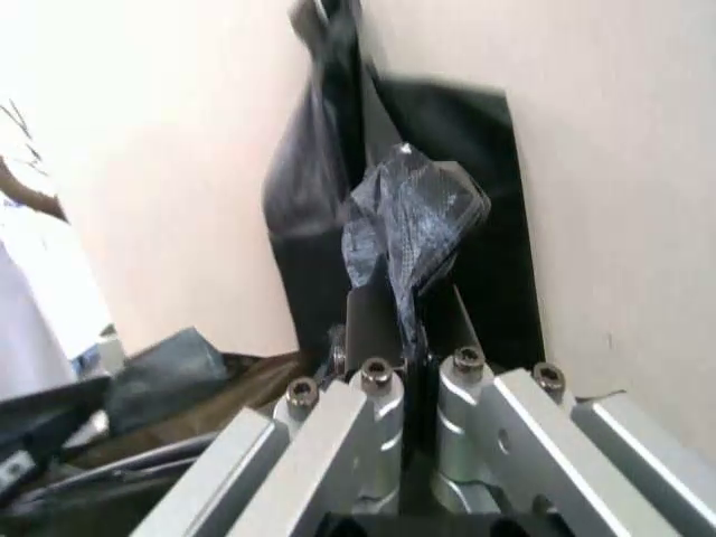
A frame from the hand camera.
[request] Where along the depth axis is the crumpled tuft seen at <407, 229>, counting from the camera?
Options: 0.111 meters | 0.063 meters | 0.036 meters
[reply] 0.111 meters
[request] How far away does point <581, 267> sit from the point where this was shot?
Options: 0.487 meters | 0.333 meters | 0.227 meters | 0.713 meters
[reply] 0.333 meters
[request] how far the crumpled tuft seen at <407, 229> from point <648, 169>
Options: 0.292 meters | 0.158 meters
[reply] 0.292 meters
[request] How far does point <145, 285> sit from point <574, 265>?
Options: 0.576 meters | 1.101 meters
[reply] 0.576 meters
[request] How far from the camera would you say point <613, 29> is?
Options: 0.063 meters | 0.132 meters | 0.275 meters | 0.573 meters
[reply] 0.275 meters
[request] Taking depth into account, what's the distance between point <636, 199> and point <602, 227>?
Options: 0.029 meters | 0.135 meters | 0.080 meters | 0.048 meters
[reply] 0.029 meters
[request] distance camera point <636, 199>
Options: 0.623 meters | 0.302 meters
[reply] 0.302 meters
